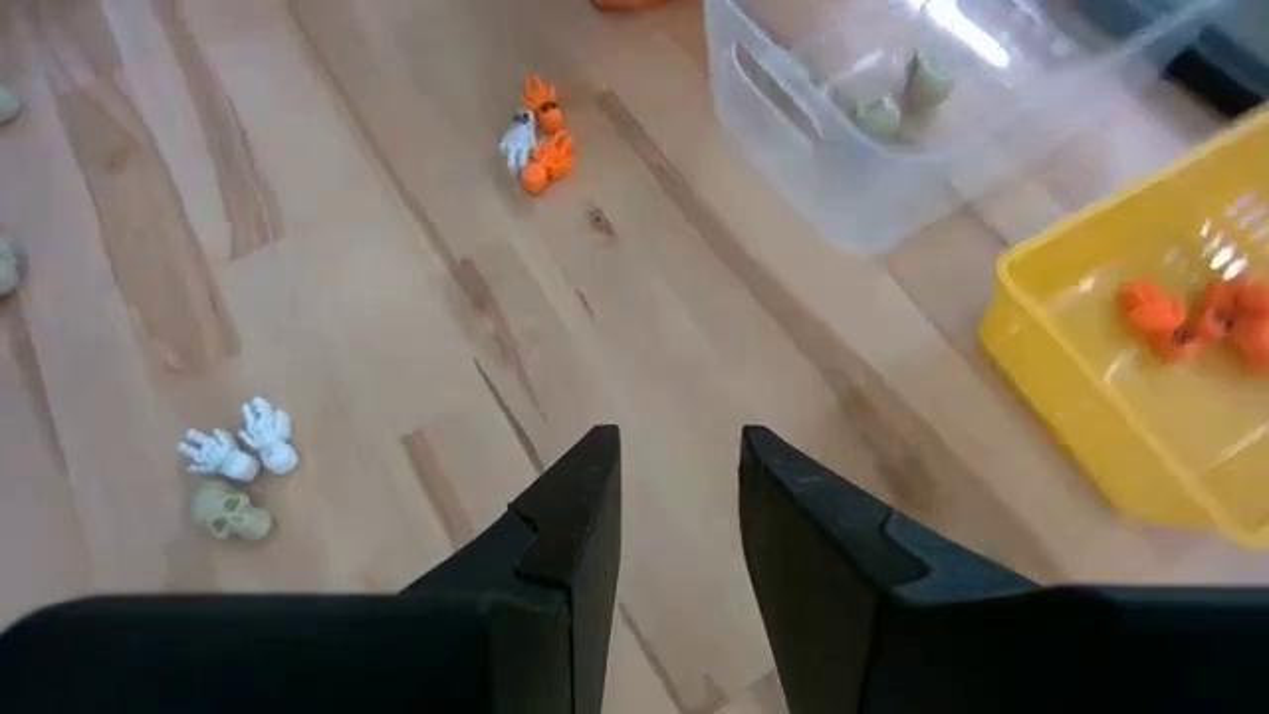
> distance camera the yellow bin
Give it in cm. Format: JSON
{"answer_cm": 27.3}
> how wide the tan skull located at <227, 514> is, in cm? Format: JSON
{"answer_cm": 1.9}
> Could you estimate how far the tan skull located at <227, 514> is from the camera, in cm? Format: JSON
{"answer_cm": 25.2}
> How long is the tan skull located at <227, 514> physically, in cm? Format: JSON
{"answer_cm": 3.0}
